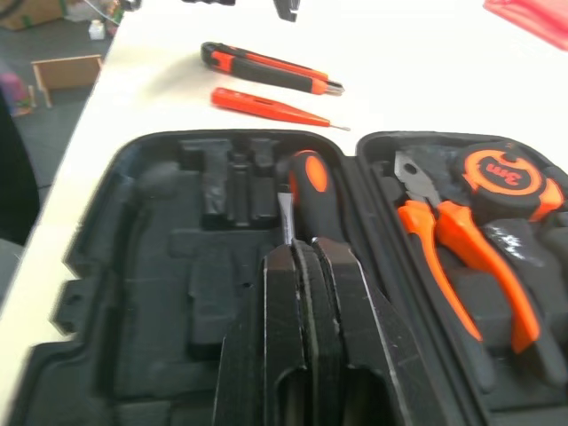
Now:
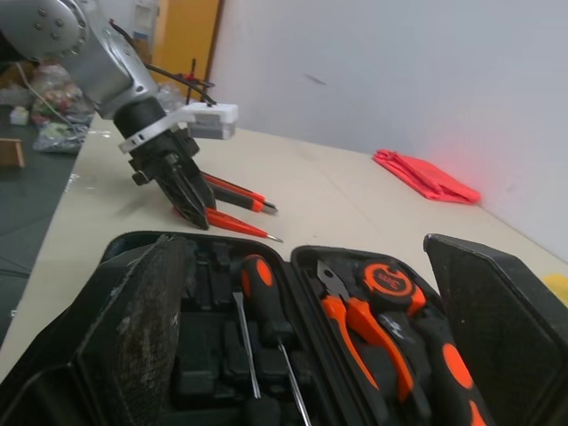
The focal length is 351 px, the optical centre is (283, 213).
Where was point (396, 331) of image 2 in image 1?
[512, 248]
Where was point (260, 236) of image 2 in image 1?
[319, 125]
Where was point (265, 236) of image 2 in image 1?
[326, 124]
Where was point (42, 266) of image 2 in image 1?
[60, 184]
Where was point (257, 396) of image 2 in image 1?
hidden
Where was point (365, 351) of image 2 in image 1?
[461, 279]
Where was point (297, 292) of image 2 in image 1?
[363, 198]
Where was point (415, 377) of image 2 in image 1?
[542, 319]
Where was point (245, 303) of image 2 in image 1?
[294, 213]
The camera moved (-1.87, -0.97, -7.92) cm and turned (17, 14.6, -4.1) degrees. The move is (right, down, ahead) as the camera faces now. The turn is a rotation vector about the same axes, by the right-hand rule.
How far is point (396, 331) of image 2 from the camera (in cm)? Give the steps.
Same point in image 1: (512, 248)
Lens distortion: small
With the camera's turn undone = (512, 248) rotated by (-17, -14.6, 4.1) degrees = (406, 362)
Parallax in y = 362 - 331 = 31 px
Pixels from centre = 362 - 213 = 149 px
Depth = (focal length · move down - pixels from centre · move ahead) / parallax = (351 · (-0.97) - 149 · (-7.92)) / 31 = (-340.47 - (-1180.08)) / 31 = 839.61 / 31 = 27.1 cm
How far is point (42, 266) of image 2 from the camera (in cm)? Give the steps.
Same point in image 1: (60, 184)
Lens distortion: small
With the camera's turn undone = (60, 184) rotated by (-17, -14.6, 4.1) degrees = (-99, 272)
Parallax in x = -99 - 42 = -141 px
Pixels from centre = -99 - 283 = -382 px
Depth = (focal length · move right - pixels from centre · move ahead) / parallax = (351 · (-1.87) - (-382) · (-7.92)) / (-141) = (-656.37 - 3025.44) / (-141) = -3681.81 / (-141) = 26.1 cm
